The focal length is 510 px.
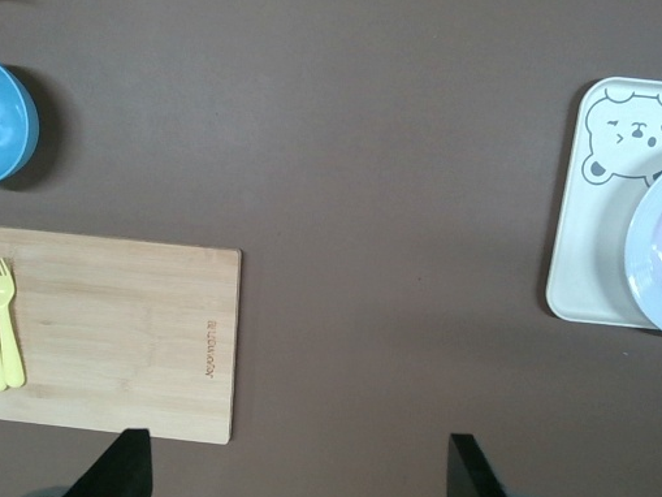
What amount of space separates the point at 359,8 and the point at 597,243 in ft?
1.203

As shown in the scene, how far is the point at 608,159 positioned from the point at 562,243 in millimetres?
103

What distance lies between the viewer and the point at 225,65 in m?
0.548

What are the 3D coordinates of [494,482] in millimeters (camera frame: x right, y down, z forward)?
(40, 57, 121)

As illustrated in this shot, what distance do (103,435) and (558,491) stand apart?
568 millimetres

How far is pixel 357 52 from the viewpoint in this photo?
1.784ft

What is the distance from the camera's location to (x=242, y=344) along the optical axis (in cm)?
59.3

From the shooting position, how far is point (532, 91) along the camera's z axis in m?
0.546

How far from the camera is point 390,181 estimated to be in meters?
0.563

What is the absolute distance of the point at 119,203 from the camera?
57.2cm

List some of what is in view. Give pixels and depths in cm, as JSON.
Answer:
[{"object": "tray", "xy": [589, 259], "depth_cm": 56.7}]

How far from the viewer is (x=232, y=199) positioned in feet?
1.866

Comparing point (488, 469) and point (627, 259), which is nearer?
point (488, 469)

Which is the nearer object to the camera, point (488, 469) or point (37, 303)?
point (488, 469)

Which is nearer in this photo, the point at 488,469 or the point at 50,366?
the point at 488,469

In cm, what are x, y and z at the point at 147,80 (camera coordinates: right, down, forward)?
(-19.9, -18.2, 55.2)

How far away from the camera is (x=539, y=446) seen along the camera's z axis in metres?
0.600
